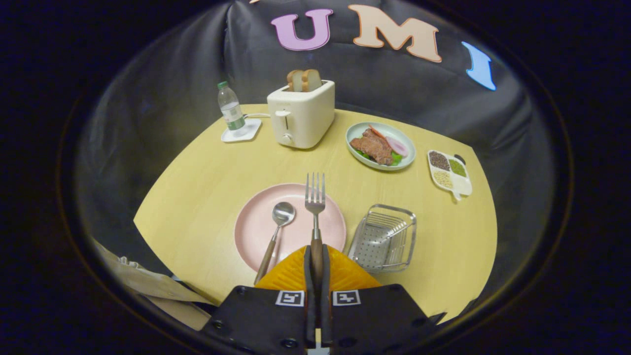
> How far does the camera sit from the cream toaster at (300,116)?
335 mm
> The spoon at (277,229) and the spot at pixel (427,213): distance?
336 mm
> Which is more close to camera, the light wooden tabletop at (197,187) or the pink plate at (256,222)?
the pink plate
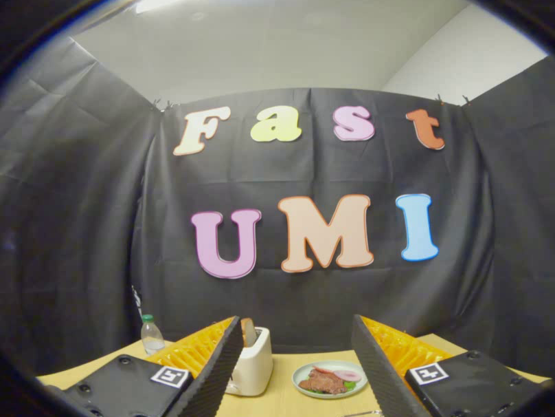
> How far does the camera sit from the white toaster at (253,371)?
365 mm
> The spot at pixel (226,190) and the spot at pixel (319,82): distance?
1936 mm
> Which is more close to camera, the spot at pixel (319,82) or the spot at pixel (316,297)?
the spot at pixel (316,297)
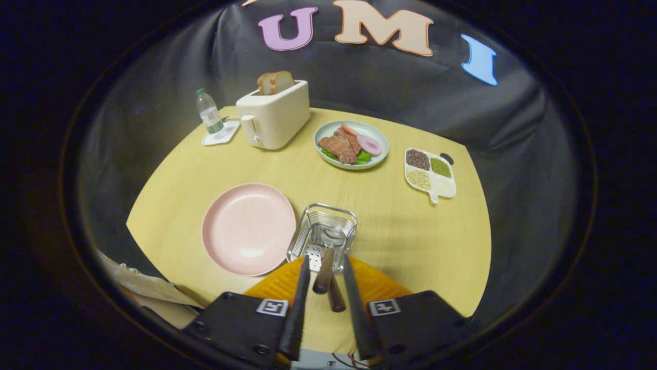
> How far does the camera sit from the orange mat at (382,288)?
85 mm
> The pink plate at (249,228) and the orange mat at (382,288): distance?
298 mm
> Which is more close to camera, the spot at pixel (402,239) or the spot at pixel (410,115)?
the spot at pixel (402,239)
